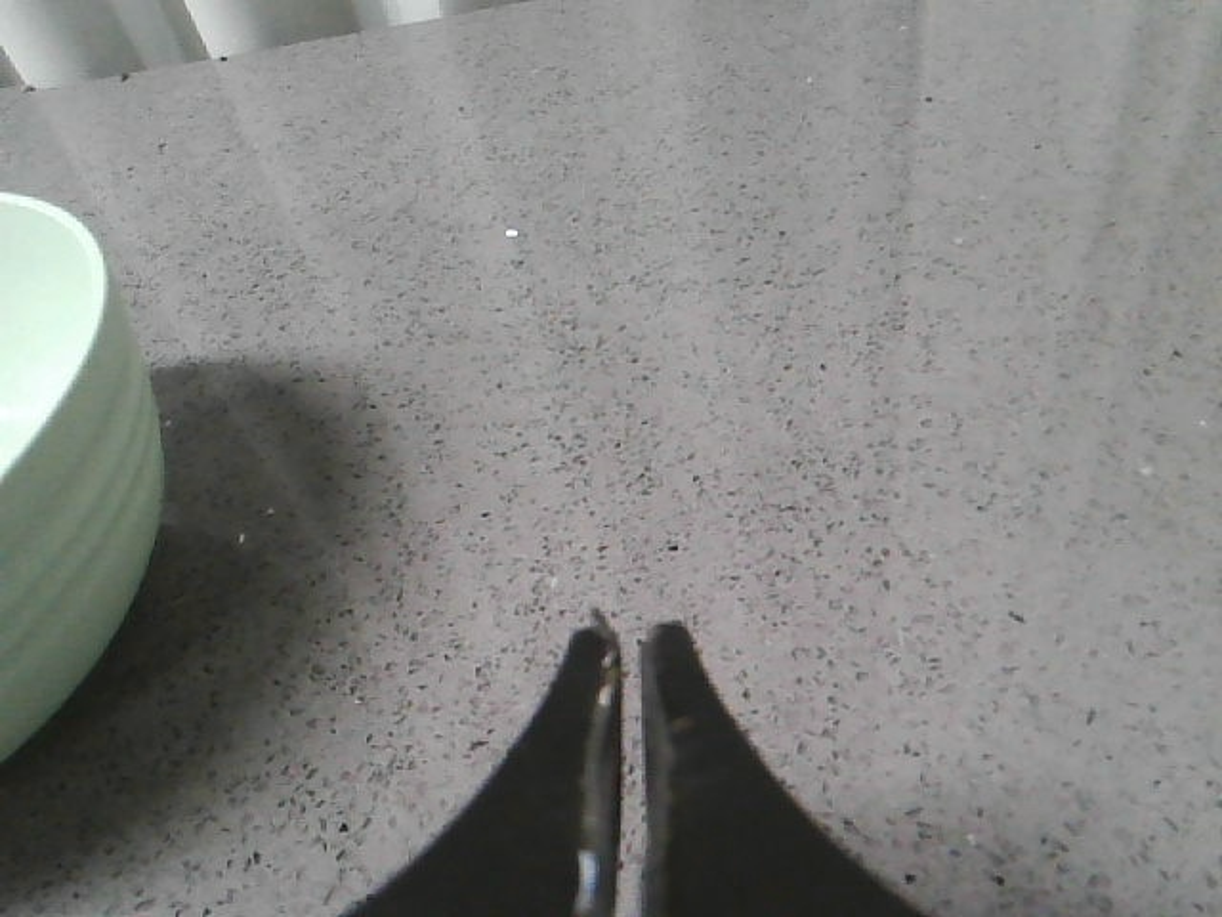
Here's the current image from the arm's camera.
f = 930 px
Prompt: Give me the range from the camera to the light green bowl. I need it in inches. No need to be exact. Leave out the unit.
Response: 8

